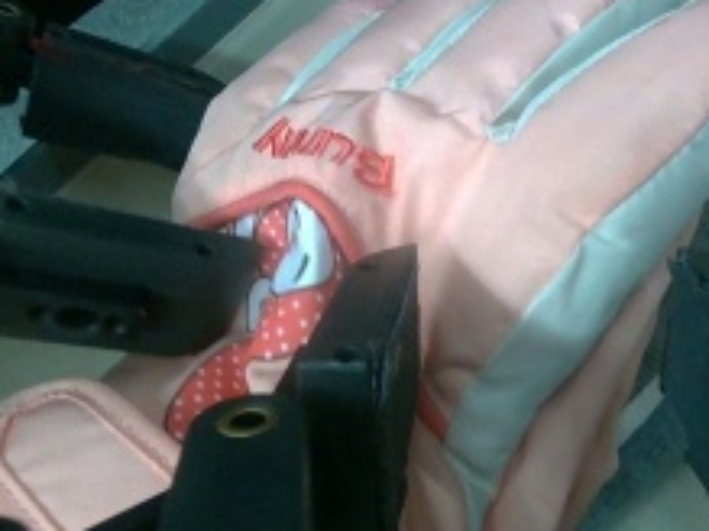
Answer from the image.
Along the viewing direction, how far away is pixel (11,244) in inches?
Approximately 4.3 in.

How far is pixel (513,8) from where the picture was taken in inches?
Approximately 4.7 in.

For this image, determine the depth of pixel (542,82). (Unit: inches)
Approximately 4.1 in.

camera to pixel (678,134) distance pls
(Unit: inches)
Approximately 3.6 in.

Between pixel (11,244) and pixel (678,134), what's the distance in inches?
Approximately 3.8 in.

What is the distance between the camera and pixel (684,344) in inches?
Approximately 3.4 in.

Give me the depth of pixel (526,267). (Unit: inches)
Approximately 3.6 in.

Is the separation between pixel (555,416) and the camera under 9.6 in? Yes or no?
Yes.

